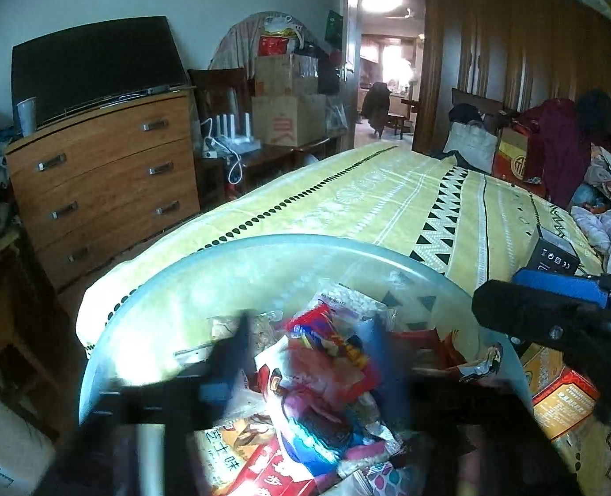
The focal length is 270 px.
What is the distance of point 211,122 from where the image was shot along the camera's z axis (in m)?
1.300

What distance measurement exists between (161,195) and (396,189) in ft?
2.941

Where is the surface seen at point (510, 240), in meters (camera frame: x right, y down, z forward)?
(0.564, -0.024, 0.591)

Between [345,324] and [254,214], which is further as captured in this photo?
[254,214]

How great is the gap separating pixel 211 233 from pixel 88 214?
643 mm

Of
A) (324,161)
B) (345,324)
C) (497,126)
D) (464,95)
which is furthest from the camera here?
(464,95)

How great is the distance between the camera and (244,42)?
1.369 metres

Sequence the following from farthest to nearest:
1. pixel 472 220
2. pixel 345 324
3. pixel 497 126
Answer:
pixel 497 126 > pixel 472 220 > pixel 345 324

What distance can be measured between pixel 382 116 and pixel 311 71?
2.790 metres

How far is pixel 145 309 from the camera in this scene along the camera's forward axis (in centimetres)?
20.2

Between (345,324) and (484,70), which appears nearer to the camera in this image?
(345,324)

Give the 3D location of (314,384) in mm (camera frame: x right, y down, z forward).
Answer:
(5, 84, 152)

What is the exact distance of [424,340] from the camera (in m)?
0.233

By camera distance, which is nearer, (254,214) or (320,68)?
(254,214)

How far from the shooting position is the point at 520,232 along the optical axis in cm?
63.2

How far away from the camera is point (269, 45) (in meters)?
1.415

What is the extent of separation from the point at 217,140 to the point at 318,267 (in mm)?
1224

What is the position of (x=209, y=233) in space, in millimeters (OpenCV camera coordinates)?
(-187, -28, 503)

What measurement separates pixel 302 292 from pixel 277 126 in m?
1.458

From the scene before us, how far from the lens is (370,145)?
119.1cm

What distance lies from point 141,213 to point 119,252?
18.1 centimetres

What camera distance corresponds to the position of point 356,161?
0.953 meters

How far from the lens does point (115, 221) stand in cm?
84.3
